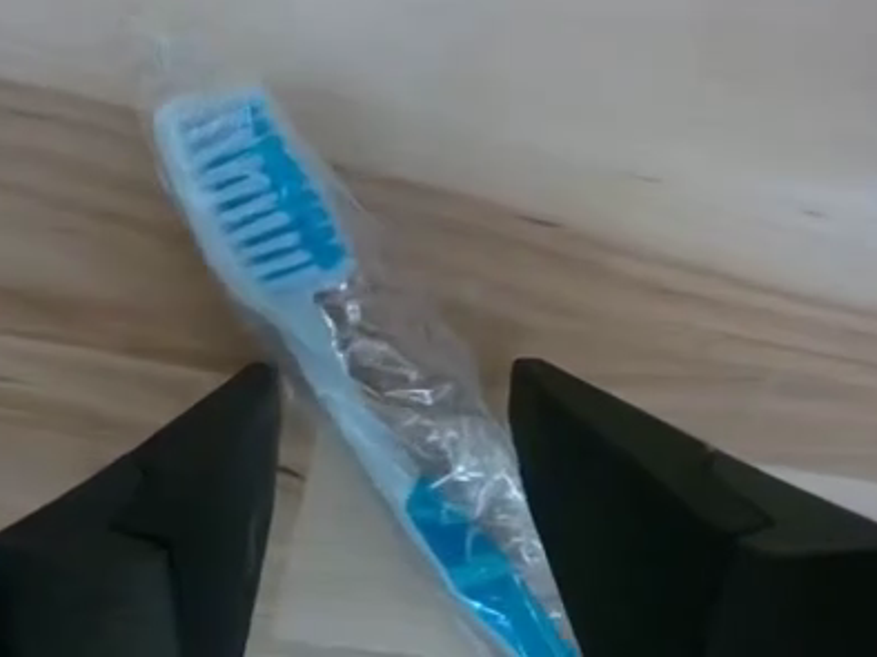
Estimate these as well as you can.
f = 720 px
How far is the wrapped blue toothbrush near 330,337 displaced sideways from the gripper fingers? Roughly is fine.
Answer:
Left by 1 centimetre.
